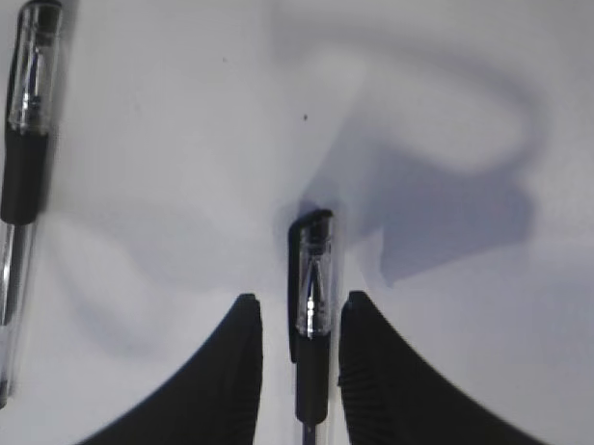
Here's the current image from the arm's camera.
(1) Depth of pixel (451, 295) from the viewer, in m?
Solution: 0.133 metres.
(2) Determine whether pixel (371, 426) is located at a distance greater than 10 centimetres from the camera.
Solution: No.
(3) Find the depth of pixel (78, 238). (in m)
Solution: 0.157 metres.
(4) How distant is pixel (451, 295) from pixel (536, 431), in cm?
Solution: 5.0 centimetres.
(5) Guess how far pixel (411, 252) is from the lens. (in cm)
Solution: 13.1 centimetres.
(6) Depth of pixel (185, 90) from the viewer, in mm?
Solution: 130 millimetres.
